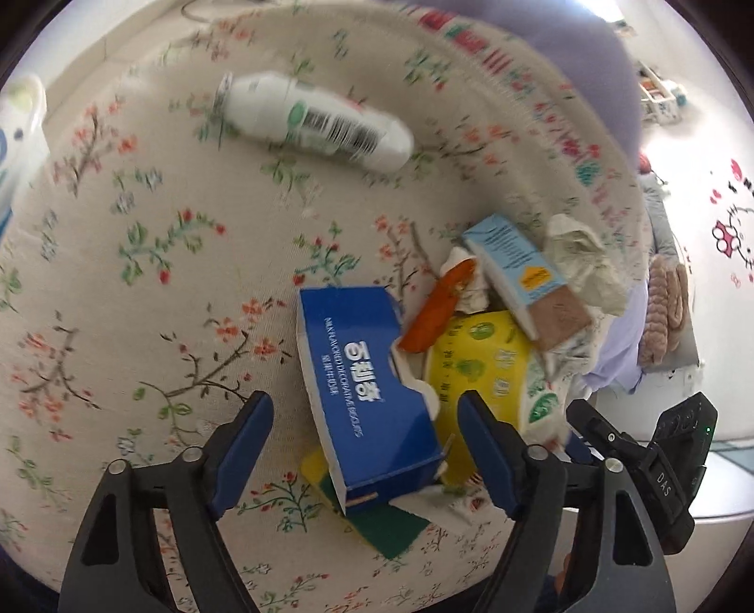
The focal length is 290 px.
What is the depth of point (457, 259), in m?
0.19
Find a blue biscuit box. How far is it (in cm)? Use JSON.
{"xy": [375, 428], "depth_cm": 11.4}
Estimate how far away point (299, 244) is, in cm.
14.8
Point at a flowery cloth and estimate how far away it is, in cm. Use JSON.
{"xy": [158, 254], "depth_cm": 10.5}
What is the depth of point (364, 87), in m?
0.16
